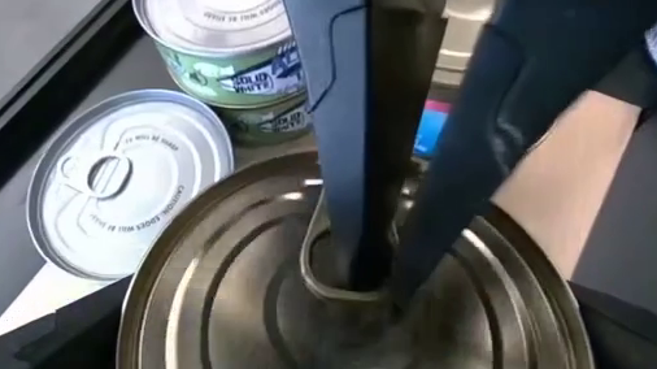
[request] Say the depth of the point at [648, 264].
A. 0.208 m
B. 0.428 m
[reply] A
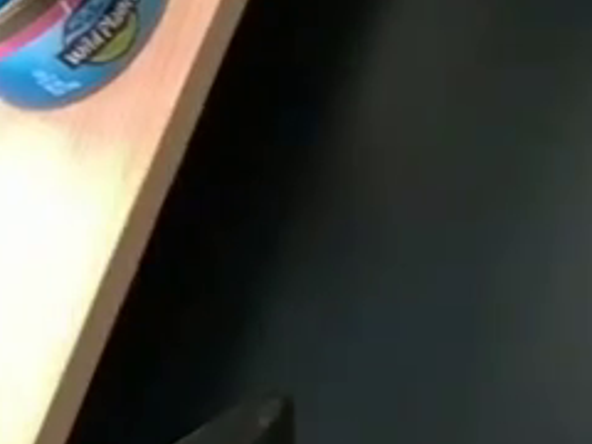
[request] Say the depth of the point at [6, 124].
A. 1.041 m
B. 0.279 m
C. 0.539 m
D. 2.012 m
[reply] B
